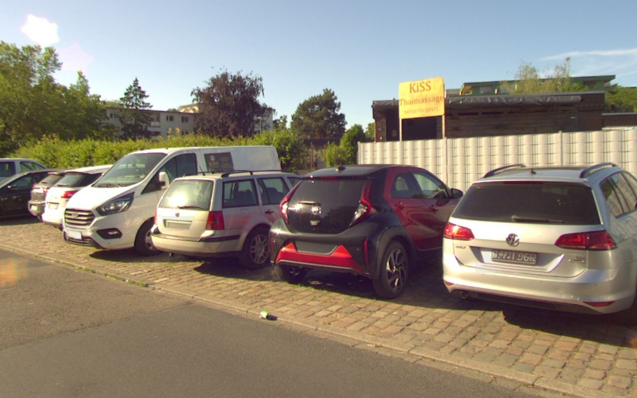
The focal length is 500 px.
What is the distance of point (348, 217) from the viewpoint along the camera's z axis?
5854 mm

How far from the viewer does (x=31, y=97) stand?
31.2 metres

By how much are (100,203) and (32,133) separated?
30.8 m

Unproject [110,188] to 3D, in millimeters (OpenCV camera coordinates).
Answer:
(-3799, -184, 8996)

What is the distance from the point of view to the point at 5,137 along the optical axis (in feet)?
110

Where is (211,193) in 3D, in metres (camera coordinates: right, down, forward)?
(-1.76, -0.09, 8.19)

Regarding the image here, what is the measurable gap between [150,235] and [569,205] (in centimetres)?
574

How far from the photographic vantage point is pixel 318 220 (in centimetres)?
597

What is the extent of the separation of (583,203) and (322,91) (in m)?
74.5

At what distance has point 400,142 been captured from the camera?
13.9 m

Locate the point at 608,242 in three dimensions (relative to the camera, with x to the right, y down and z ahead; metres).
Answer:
(2.41, 0.34, 4.34)

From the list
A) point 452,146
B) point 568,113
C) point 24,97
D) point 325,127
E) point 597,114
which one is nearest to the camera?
point 452,146

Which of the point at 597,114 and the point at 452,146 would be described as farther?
the point at 597,114

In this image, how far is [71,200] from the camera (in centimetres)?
905

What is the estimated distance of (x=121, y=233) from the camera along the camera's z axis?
853cm

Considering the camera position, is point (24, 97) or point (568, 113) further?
point (24, 97)

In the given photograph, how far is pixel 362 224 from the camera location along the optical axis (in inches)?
226

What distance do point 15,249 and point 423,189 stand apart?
333 inches

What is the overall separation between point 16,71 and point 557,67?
58682mm

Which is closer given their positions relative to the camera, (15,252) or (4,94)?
(15,252)

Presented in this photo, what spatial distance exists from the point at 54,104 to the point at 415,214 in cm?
3425

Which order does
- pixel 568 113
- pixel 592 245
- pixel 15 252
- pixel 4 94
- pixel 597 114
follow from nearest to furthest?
1. pixel 592 245
2. pixel 15 252
3. pixel 568 113
4. pixel 597 114
5. pixel 4 94

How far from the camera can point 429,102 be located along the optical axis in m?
12.3
